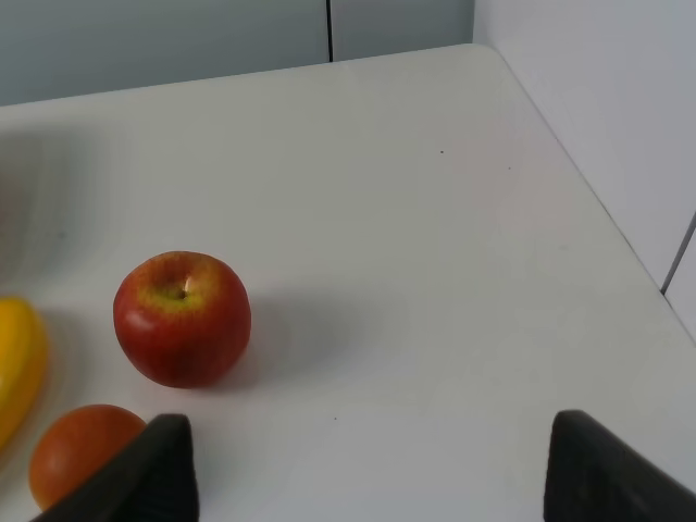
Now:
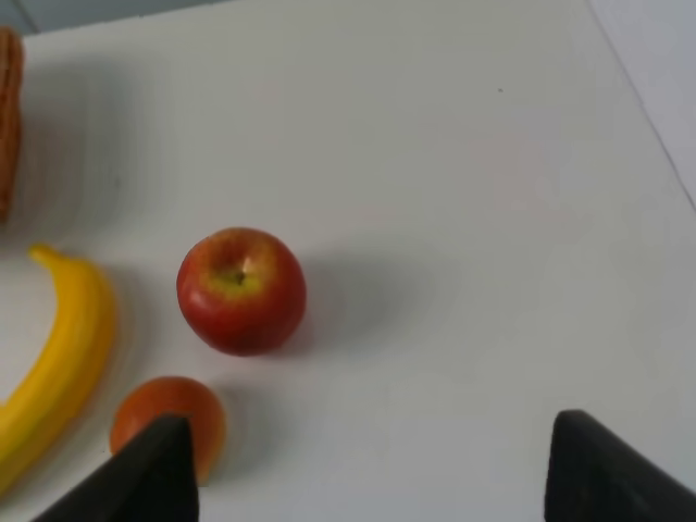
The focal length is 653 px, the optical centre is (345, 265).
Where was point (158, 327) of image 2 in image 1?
[93, 368]
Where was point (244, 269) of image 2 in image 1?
[185, 287]
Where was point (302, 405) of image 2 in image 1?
[246, 438]
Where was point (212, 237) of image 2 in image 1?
[154, 258]
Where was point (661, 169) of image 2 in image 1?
[594, 211]
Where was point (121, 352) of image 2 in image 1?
[50, 394]
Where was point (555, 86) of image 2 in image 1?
[489, 147]
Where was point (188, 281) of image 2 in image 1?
[125, 300]
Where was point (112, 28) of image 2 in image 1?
[69, 107]
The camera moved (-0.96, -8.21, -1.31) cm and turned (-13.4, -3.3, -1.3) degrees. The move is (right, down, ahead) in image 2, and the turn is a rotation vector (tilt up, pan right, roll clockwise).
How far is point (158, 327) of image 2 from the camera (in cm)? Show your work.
Match in image 1: (93, 368)
Lens distortion: small
With the camera's turn undone = (93, 368) rotated by (13.4, 3.3, 1.3) degrees = (137, 209)
Shift in y = 209 - 327 = -118 px
Pixels from centre = 209 - 265 = -56 px
Depth = (focal length · move down - pixels from centre · move ahead) / shift = (653 · (-8.21) - (-56) · (-1.31)) / (-118) = (-5361.13 - 73.36) / (-118) = -5434.49 / (-118) = 46.1 cm
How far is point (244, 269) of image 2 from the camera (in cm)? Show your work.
Match in image 1: (185, 287)
Lens distortion: small
With the camera's turn undone = (185, 287) rotated by (13.4, 3.3, 1.3) degrees = (223, 130)
Shift in y = 130 - 269 = -139 px
Pixels from centre = 130 - 265 = -135 px
Depth = (focal length · move down - pixels from centre · move ahead) / shift = (653 · (-8.21) - (-135) · (-1.31)) / (-139) = (-5361.13 - 176.85) / (-139) = -5537.98 / (-139) = 39.8 cm
